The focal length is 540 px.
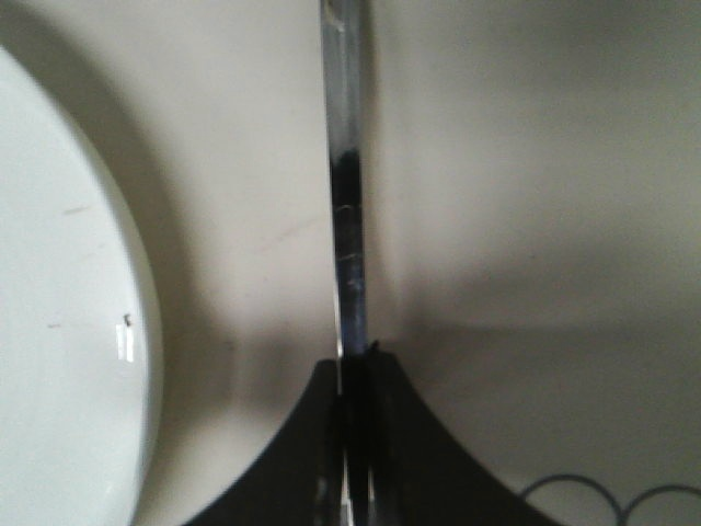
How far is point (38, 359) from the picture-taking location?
0.464 feet

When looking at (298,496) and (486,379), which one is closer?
(298,496)

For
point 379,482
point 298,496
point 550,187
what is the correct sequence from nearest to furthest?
point 298,496
point 379,482
point 550,187

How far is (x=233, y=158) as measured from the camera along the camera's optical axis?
12.7 centimetres

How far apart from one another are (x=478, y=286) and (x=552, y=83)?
0.148 feet

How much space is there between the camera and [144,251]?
0.427 ft

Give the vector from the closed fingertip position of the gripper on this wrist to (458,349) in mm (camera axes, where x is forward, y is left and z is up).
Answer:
(4, -22, 10)

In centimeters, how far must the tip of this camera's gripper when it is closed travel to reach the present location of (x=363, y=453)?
1.4

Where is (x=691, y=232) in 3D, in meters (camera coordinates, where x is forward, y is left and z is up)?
(0.110, -0.070, 0.004)

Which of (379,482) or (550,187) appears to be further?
(550,187)

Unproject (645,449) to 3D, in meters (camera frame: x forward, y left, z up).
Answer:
(0.116, -0.063, -0.042)

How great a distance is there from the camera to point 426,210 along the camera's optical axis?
0.12m

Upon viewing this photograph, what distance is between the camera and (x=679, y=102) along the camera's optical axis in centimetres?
10.8

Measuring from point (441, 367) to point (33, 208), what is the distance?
0.353 feet

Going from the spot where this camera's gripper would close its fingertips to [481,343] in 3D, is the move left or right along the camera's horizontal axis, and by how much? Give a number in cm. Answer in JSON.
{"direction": "right", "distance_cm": 2.7}

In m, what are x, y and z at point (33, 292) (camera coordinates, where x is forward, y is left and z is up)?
(0.140, 0.081, -0.011)

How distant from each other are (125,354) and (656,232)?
0.12 metres

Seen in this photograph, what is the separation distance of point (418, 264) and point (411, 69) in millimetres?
43

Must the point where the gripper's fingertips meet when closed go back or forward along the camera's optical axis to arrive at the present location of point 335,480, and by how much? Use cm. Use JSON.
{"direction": "back", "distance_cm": 4.6}

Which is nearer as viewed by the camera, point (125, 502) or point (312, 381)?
point (312, 381)

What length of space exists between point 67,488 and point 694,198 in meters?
0.17

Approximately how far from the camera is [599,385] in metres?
0.12

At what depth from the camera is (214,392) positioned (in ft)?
0.44

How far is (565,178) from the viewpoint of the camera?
11.4cm

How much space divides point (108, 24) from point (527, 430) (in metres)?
0.13

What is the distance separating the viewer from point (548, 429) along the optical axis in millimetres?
119

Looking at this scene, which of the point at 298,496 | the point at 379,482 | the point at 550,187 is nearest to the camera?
the point at 298,496
